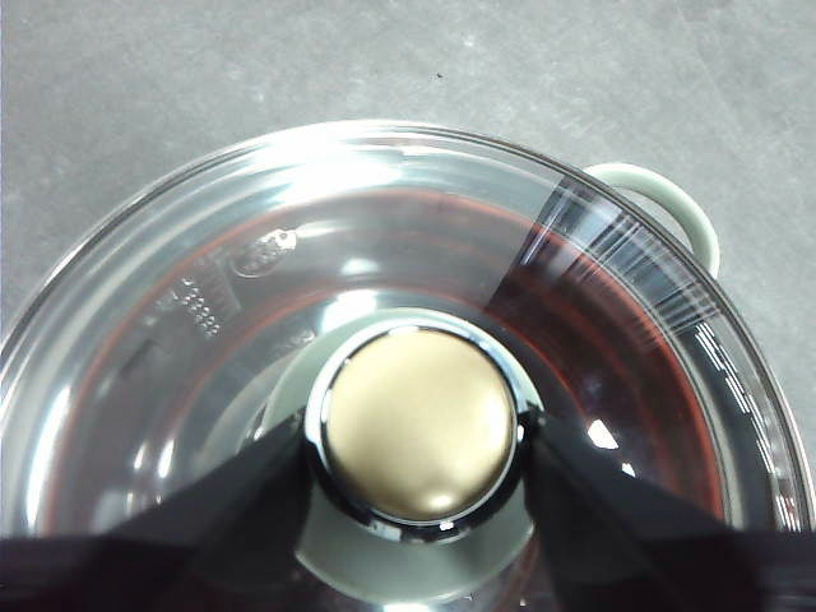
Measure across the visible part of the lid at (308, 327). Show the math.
Physical span ≈ 21.7 cm
Edge pixels: (13, 330), (740, 323)
Span in the image = √((740 - 13)² + (330 - 323)²) = 727 px
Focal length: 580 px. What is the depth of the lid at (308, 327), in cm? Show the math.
Distance from the camera = focal length × physical span / span in the image = 580 × 21.7 / 727 = 17.3 cm
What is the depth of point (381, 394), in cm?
11.0
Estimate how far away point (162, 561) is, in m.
0.07
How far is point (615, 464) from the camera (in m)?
0.10
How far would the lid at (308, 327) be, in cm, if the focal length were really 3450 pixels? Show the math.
Distance from the camera = focal length × physical span / span in the image = 3450 × 21.7 / 727 = 103.0 cm
